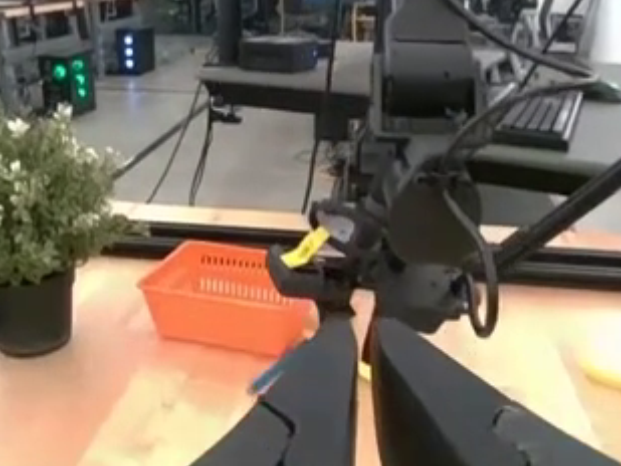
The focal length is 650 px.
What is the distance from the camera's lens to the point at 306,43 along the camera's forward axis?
117.5cm

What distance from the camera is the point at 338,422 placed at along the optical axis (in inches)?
2.72

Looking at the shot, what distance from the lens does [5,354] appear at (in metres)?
0.581

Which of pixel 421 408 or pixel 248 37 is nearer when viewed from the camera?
pixel 421 408

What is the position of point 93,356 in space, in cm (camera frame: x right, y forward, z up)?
(-19.6, 58.4, -11.2)

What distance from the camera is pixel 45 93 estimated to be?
15.362ft

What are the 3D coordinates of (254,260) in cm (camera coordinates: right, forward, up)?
(-5.9, 68.0, -2.8)

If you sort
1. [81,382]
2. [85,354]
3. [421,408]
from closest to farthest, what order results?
[421,408]
[81,382]
[85,354]

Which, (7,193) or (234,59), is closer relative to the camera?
(7,193)

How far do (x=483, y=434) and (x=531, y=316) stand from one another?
2.111ft

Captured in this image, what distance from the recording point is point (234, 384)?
1.807ft

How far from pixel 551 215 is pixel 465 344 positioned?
19.4cm

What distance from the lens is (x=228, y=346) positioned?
1.970 ft

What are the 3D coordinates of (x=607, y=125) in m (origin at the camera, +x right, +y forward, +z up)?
(0.531, 1.163, 0.192)

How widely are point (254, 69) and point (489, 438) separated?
3.845 ft

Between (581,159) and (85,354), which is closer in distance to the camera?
(85,354)

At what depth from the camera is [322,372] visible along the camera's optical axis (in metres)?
0.082

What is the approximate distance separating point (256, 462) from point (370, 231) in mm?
437

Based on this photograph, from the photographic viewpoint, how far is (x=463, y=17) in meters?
0.490

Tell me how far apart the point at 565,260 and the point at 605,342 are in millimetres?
158

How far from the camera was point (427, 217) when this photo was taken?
1.380 ft

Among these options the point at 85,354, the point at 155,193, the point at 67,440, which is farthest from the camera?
the point at 155,193

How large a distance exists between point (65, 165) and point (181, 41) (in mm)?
4830
